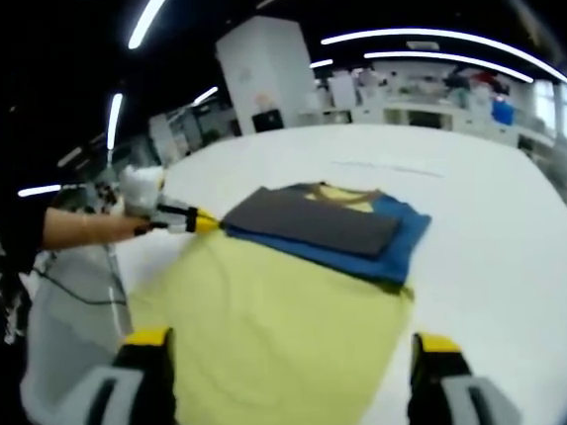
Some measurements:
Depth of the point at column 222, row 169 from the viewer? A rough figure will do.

767 mm

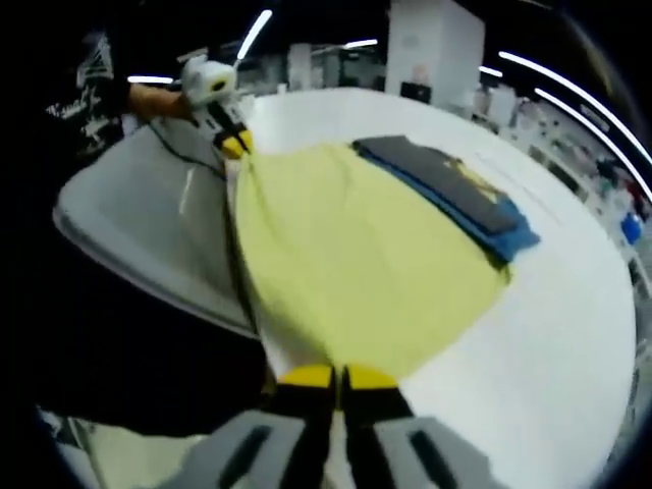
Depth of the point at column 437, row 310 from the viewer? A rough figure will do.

154 mm

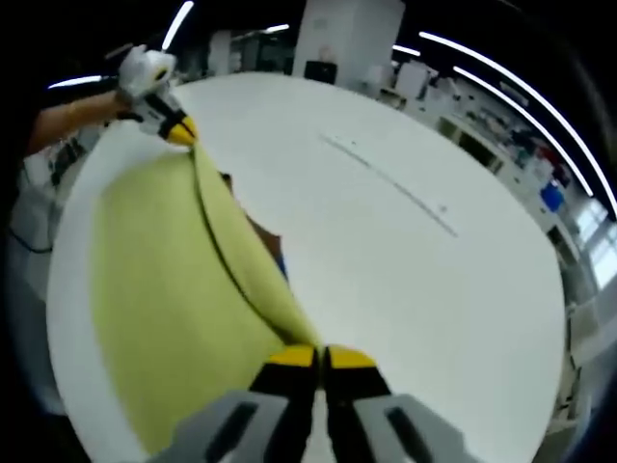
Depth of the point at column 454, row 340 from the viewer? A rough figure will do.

137 mm

